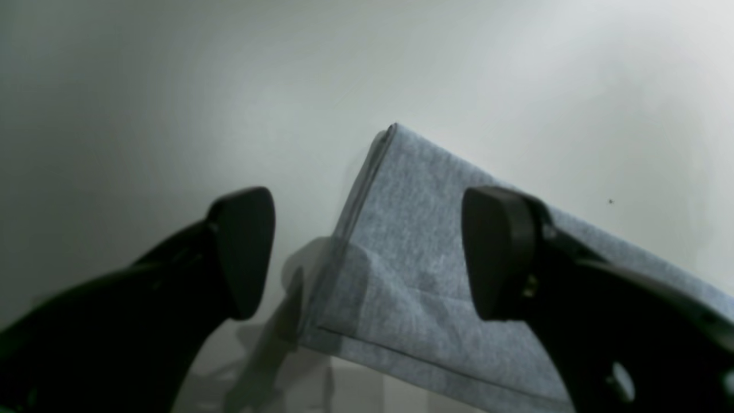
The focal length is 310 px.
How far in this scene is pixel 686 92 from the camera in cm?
28.3

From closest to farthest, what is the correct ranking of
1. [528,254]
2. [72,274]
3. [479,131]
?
1. [528,254]
2. [72,274]
3. [479,131]

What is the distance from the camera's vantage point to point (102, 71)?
0.644ft

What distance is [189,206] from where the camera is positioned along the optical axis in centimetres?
19.5

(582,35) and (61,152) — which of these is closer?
(61,152)

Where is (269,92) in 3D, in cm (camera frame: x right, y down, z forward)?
(-7.1, -8.1, 21.4)

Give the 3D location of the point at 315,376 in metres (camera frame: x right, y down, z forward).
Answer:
(-0.036, 0.104, 0.195)

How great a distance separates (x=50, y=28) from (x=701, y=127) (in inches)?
20.33

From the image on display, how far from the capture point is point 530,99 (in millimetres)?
250

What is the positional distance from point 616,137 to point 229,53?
31.2 centimetres

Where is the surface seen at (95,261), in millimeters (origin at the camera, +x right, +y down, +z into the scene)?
(-165, 31, 183)

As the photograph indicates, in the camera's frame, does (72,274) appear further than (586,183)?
No

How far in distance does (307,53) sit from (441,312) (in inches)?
8.03

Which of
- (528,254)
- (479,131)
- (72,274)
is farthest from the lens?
(479,131)

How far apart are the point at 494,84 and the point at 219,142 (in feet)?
0.684

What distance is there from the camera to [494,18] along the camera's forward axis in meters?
0.255

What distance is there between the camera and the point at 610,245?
0.242 metres

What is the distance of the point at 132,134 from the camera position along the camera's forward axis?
0.195 metres

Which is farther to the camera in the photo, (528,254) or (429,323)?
(429,323)

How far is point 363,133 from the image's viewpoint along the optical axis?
222 millimetres

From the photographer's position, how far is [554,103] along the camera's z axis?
25.4 cm

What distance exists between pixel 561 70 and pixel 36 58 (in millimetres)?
376

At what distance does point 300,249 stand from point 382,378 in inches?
3.88
